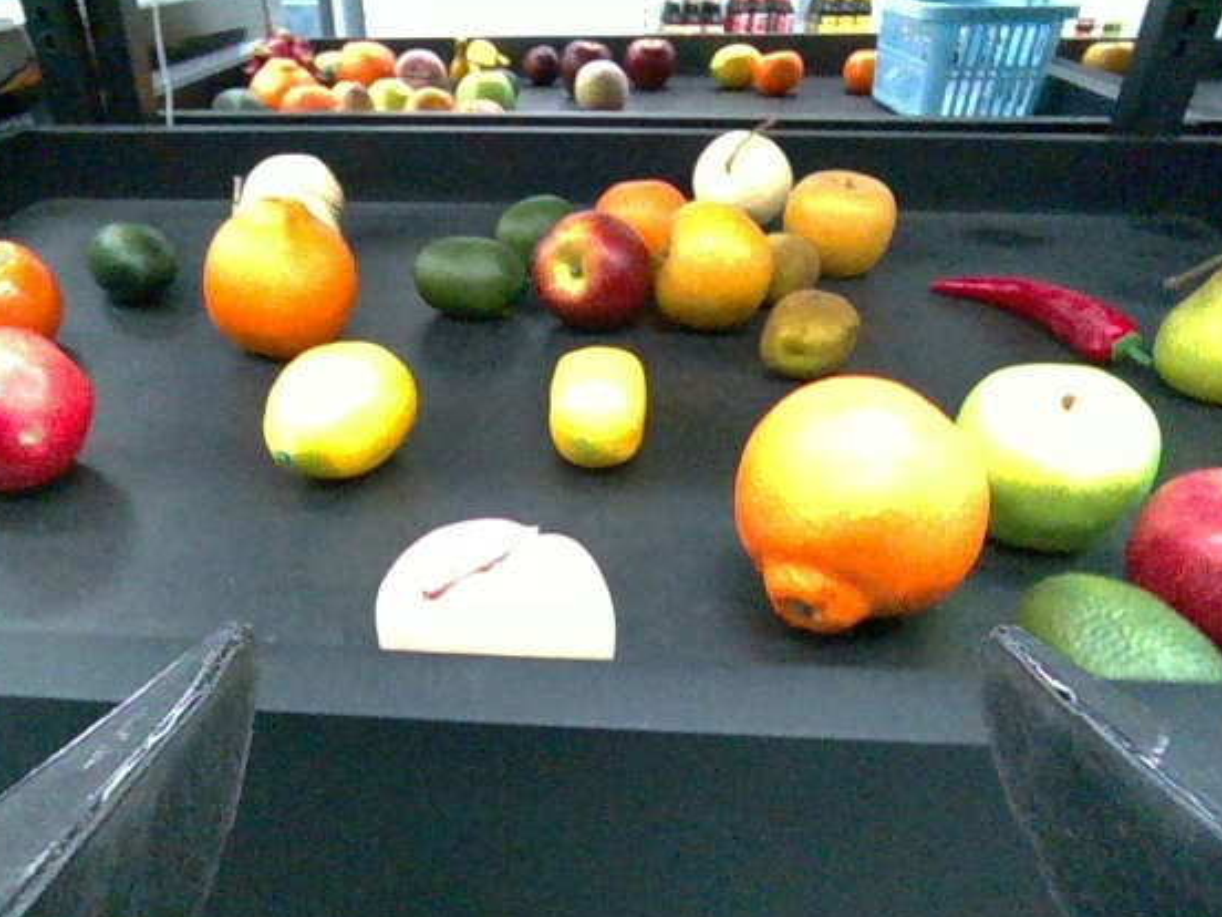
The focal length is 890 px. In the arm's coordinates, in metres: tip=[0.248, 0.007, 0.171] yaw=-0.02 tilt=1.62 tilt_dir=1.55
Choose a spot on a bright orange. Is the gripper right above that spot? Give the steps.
Bright orange: at (860, 483)
Where the gripper would land: below the picture
Error right in the picture ≈ 0.103 m
Error up in the picture ≈ 0.196 m
Picture right, in the arm's axes = (cos(yaw), sin(yaw)) = (cos(-0.02), sin(-0.02)) = (1.000, -0.020)
Picture up, in the arm's axes = (-sin(yaw), cos(yaw)) = (0.020, 1.000)
Move = error right × picture right + error up × picture up = 0.103 × (1.000, -0.020) + 0.196 × (0.020, 1.000) = (0.107, 0.194) m
Target = tip + move = (0.248, 0.007) + (0.107, 0.194) = (0.355, 0.201) m
Distance to move = √(0.107² + 0.194²) = 0.222 m
Lined up (within 0.02 m)? 0.222 ≥ 0.02, so no
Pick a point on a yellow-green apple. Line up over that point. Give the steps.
Yellow-green apple: at (1065, 437)
Where the gripper would land: below the picture
Error right in the picture ≈ 0.208 m
Error up in the picture ≈ 0.251 m
Picture right, in the arm's axes = (cos(yaw), sin(yaw)) = (cos(-0.02), sin(-0.02)) = (1.000, -0.020)
Picture up, in the arm's axes = (-sin(yaw), cos(yaw)) = (0.020, 1.000)
Move = error right × picture right + error up × picture up = 0.208 × (1.000, -0.020) + 0.251 × (0.020, 1.000) = (0.213, 0.247) m
Target = tip + move = (0.248, 0.007) + (0.213, 0.247) = (0.461, 0.254) m
Distance to move = √(0.213² + 0.247²) = 0.326 m
Lined up before the move (within 0.02 m)? 0.326 ≥ 0.02, so no
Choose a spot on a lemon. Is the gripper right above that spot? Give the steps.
Lemon: at (344, 406)
Where the gripper would land: below the picture
Error right in the picture ≈ -0.110 m
Error up in the picture ≈ 0.324 m
Picture right, in the arm's axes = (cos(yaw), sin(yaw)) = (cos(-0.02), sin(-0.02)) = (1.000, -0.020)
Picture up, in the arm's axes = (-sin(yaw), cos(yaw)) = (0.020, 1.000)
Move = error right × picture right + error up × picture up = -0.110 × (1.000, -0.020) + 0.324 × (0.020, 1.000) = (-0.104, 0.326) m
Target = tip + move = (0.248, 0.007) + (-0.104, 0.326) = (0.144, 0.333) m
Distance to move = √((-0.104)² + 0.326²) = 0.342 m
Lined up (within 0.02 m)? 0.342 ≥ 0.02, so no
